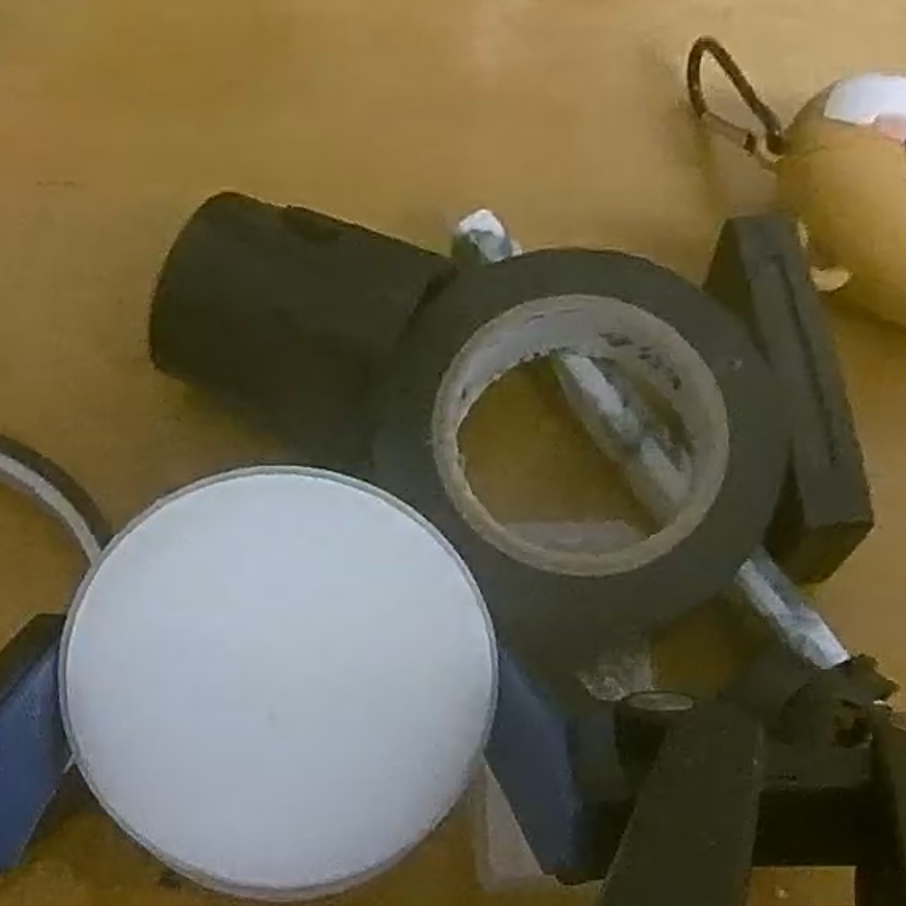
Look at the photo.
Give the pixel coordinates of a black tape roll. Answer: (589, 412)
Find the white puck. Give the pixel, then the depth in cm. Answer: (277, 679), 13cm
